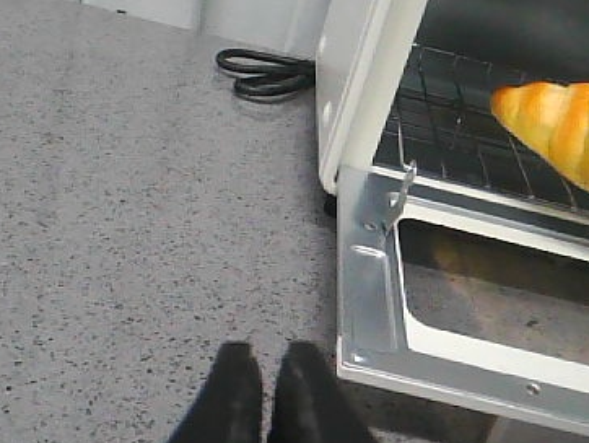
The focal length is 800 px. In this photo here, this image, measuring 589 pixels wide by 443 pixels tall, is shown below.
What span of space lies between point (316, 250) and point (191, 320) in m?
0.10

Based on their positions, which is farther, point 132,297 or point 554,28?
point 554,28

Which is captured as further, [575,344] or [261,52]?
[261,52]

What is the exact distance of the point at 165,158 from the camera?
0.50 m

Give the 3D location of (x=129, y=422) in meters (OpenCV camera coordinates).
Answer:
(-0.065, 0.078, 0.319)

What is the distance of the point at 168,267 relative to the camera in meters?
0.41

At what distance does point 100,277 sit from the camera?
38.6 cm

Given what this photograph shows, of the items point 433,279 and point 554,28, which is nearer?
point 433,279

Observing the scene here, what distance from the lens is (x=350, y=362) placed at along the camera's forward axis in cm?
32.8

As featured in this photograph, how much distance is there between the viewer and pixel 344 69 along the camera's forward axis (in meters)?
0.46

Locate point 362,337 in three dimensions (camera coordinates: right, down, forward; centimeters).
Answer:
(2.8, 4.9, 34.3)

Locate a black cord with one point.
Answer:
(267,72)

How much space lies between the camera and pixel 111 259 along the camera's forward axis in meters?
0.40

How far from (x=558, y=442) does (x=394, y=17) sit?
213mm

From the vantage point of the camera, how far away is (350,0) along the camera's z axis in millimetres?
488

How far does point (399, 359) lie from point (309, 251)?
125 mm

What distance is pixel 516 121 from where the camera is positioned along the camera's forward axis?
1.469 feet

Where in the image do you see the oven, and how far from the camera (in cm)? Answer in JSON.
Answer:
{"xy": [378, 10], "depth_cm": 40.6}

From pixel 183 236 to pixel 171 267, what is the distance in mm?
28
